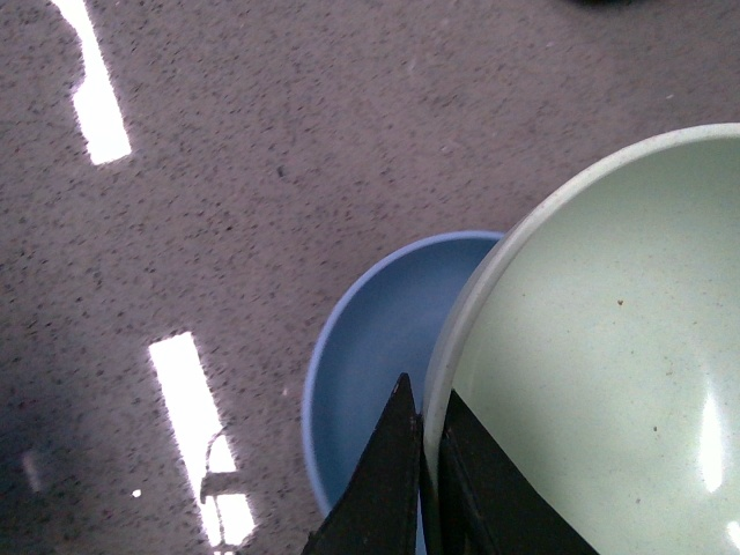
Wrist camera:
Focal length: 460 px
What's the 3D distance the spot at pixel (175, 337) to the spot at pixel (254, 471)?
2.7 in
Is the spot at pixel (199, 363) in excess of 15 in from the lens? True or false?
False
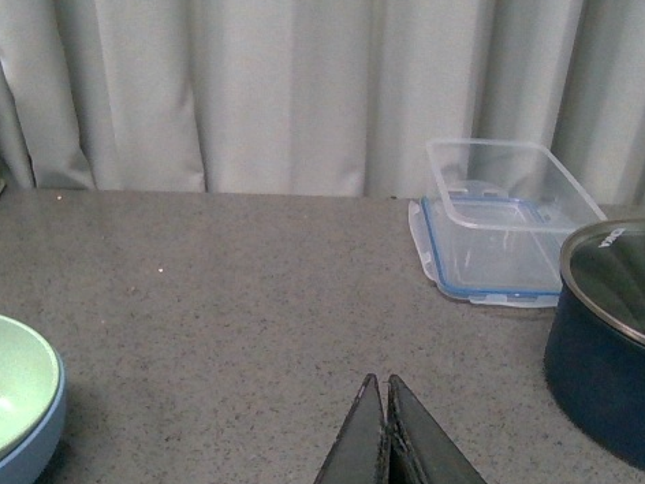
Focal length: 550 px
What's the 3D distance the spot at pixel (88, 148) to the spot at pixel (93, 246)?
6.7 in
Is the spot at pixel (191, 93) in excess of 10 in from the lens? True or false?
True
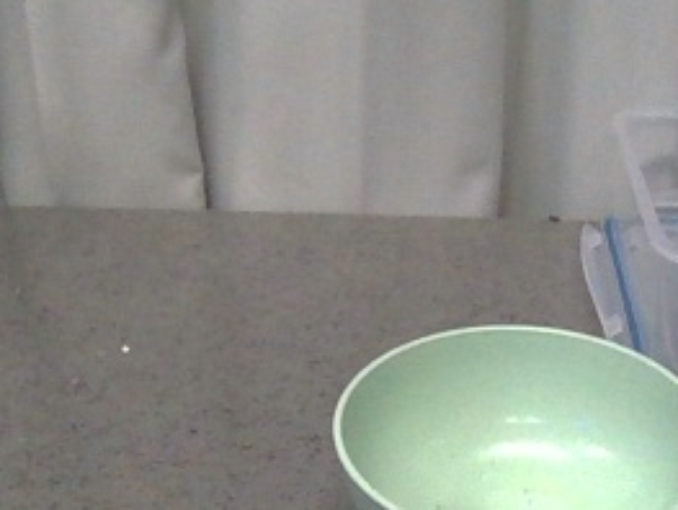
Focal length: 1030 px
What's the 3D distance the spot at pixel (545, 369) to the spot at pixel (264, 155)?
12.8 in
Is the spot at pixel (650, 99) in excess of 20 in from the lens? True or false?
True
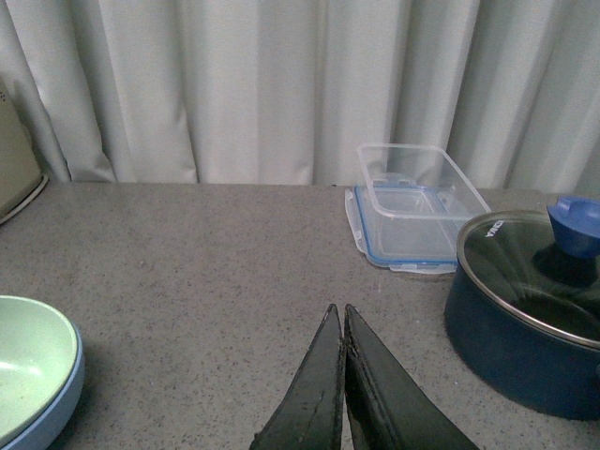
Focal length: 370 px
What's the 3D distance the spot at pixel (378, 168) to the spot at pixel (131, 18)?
16.7 in
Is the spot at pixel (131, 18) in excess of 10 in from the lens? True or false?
True
